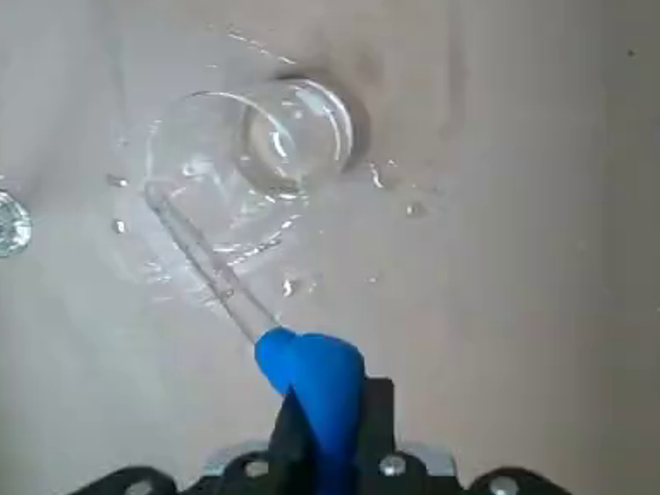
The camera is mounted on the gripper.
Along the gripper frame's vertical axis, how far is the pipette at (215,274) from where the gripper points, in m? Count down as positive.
0.064
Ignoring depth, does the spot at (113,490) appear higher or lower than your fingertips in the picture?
lower
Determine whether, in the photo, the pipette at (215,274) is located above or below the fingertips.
above
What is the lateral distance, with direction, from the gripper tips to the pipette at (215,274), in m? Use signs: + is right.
-0.122
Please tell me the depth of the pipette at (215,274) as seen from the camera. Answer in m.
0.522
